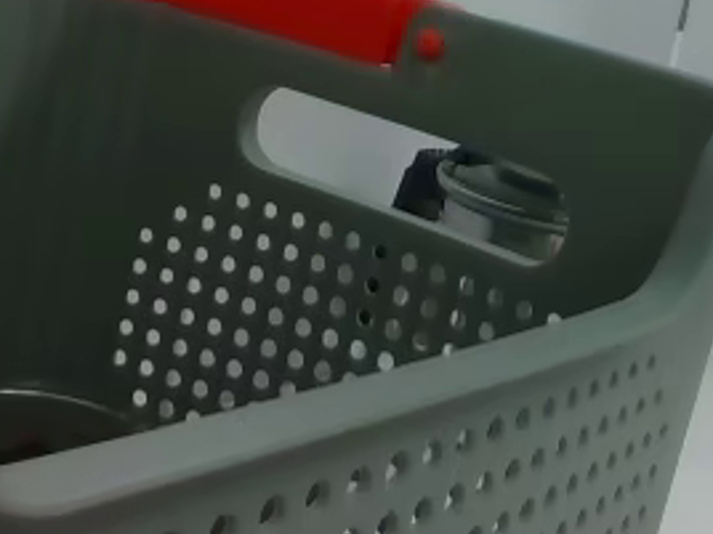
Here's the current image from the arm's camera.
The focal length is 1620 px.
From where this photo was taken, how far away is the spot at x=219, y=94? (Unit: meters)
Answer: approximately 0.491 m
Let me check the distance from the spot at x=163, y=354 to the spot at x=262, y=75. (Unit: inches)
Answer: approximately 3.6 in
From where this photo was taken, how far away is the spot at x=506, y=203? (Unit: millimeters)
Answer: approximately 603 mm
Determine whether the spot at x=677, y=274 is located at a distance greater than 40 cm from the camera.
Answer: no
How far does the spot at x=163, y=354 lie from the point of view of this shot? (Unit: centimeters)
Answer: approximately 50.5 cm
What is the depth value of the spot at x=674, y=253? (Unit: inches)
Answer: approximately 12.9 in
